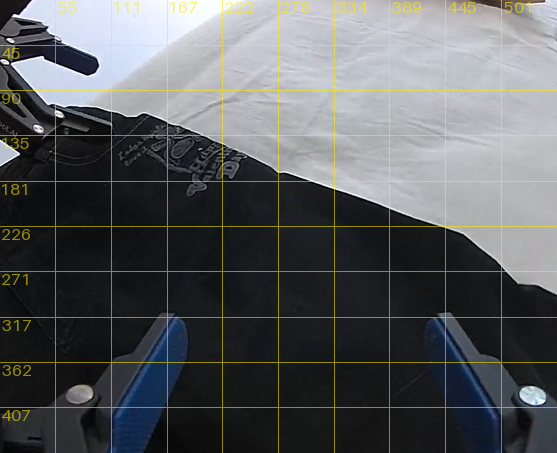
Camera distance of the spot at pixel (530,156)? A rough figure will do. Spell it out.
Three hundred fifty-five millimetres.

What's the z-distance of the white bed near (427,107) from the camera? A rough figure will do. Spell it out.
Four hundred six millimetres.

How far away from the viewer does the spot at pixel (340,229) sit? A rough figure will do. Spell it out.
Two hundred ninety-three millimetres.

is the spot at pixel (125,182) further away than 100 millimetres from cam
Yes.

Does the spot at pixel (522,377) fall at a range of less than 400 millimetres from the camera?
Yes.

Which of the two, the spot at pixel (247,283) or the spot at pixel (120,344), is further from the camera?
The spot at pixel (247,283).

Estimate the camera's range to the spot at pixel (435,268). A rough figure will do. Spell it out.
Two hundred sixty-nine millimetres.

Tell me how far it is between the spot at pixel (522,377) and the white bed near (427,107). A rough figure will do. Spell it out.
Three hundred twelve millimetres.

